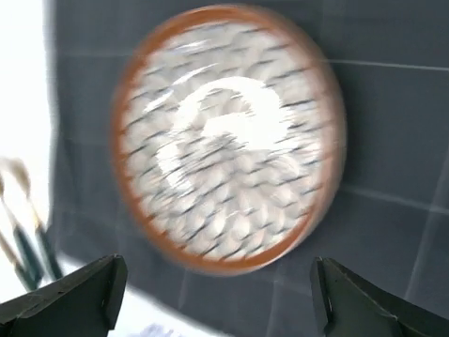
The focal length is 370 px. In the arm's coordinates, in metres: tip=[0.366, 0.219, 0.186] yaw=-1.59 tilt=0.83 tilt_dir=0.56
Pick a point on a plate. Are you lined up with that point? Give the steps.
Plate: at (229, 141)
Spot straight below the gripper: (318, 213)
Error right in the image ≈ -0.087 m
Error up in the image ≈ 0.049 m
Image right, in the arm's axes = (cos(yaw), sin(yaw)) = (cos(-1.59), sin(-1.59)) = (-0.019, -1.000)
Image up, in the arm's axes = (-sin(yaw), cos(yaw)) = (1.000, -0.019)
Move = error right * image right + error up * image up = -0.087 * (-0.019, -1.000) + 0.049 * (1.000, -0.019) = (0.051, 0.086) m
New position = tip + move = (0.366, 0.219) + (0.051, 0.086) = (0.417, 0.305) m
Length of the move = sqrt(0.051^2 + 0.086^2) = 0.100 m
Lined up (within 0.02 m)? 0.100 >= 0.02, so no
